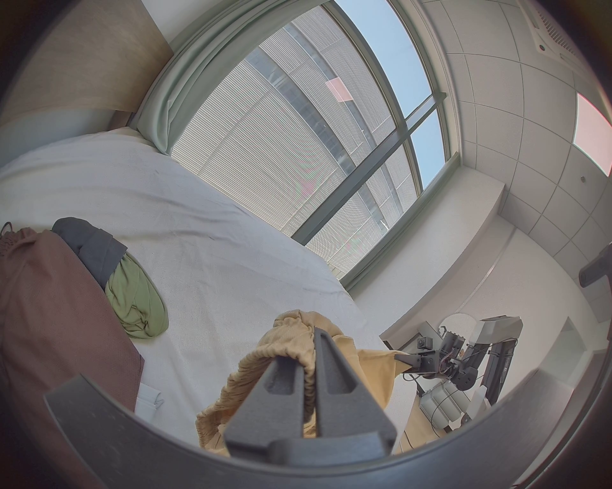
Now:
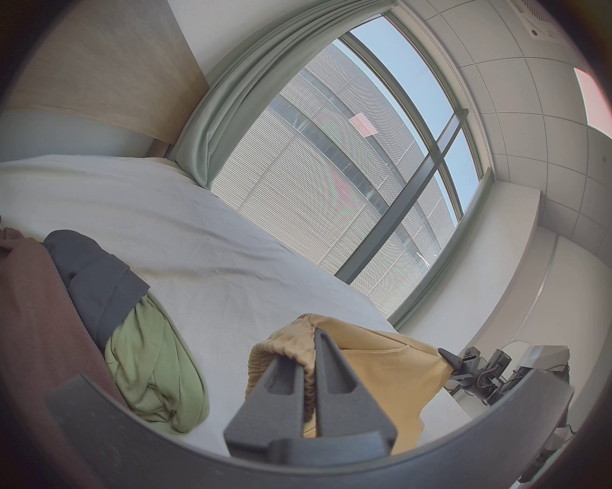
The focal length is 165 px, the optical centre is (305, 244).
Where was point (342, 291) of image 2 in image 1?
[294, 251]
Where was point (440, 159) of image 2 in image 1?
[407, 135]
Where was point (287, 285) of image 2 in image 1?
[236, 244]
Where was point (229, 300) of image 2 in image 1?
[184, 255]
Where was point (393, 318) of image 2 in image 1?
[346, 279]
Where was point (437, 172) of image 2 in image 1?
[401, 146]
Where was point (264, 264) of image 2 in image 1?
[217, 226]
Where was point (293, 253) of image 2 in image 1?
[249, 215]
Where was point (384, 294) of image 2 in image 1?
[339, 256]
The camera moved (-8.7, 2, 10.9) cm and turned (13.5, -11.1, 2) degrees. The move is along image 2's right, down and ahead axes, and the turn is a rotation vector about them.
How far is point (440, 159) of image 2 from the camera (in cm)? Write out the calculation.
Same point in image 1: (407, 135)
Lens distortion: too large to triangulate
Depth by eye ≈ 123.9 cm
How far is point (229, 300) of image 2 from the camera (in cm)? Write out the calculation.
Same point in image 1: (184, 255)
Lens distortion: too large to triangulate
Depth by eye ≈ 30.4 cm
